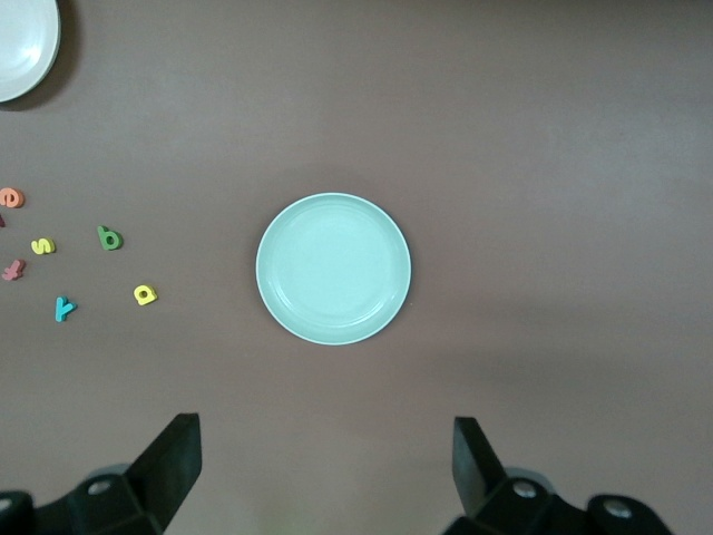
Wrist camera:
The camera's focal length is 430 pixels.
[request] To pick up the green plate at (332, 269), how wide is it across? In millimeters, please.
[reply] About 202 mm.
